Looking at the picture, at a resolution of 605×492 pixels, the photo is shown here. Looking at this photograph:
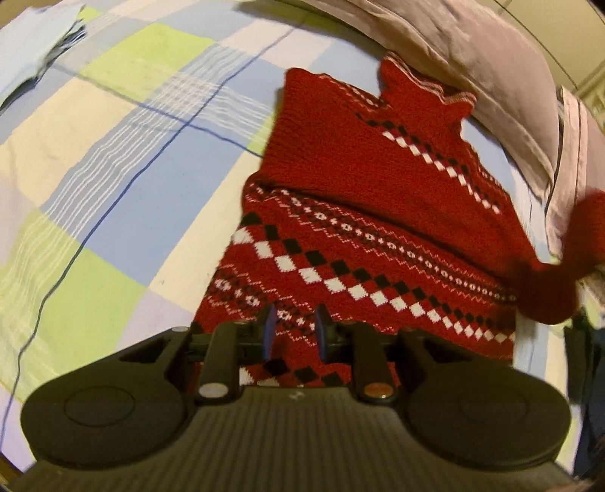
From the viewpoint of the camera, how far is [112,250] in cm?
19.3

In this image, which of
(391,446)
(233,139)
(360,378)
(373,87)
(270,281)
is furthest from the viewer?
(373,87)

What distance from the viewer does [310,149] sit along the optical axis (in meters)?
0.27

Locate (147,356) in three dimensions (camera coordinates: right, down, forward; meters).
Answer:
(-0.048, 0.034, 0.079)

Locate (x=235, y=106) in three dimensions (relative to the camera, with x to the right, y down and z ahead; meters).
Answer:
(-0.066, -0.152, 0.278)

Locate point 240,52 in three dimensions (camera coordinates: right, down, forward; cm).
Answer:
(-7.5, -25.9, 31.2)

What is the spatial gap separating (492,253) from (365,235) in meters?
0.21

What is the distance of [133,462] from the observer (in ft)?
0.12

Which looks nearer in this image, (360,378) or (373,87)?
(360,378)

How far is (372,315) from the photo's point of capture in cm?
23.7

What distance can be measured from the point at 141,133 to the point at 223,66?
141mm

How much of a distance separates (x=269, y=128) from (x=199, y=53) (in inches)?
6.20

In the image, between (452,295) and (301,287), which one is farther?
(452,295)

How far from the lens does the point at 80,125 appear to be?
21.2 cm

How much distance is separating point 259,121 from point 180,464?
29.8 centimetres

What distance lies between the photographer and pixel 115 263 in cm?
19.1

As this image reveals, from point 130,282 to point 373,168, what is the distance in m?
0.25

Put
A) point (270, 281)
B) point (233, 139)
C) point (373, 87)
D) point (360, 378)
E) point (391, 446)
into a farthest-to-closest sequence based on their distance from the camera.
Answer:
1. point (373, 87)
2. point (233, 139)
3. point (270, 281)
4. point (360, 378)
5. point (391, 446)

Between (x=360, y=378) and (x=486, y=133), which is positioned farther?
(x=486, y=133)

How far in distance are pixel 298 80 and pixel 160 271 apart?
0.25 m

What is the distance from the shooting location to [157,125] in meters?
0.24

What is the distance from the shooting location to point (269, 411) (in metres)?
0.06

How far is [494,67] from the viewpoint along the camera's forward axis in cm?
34.1
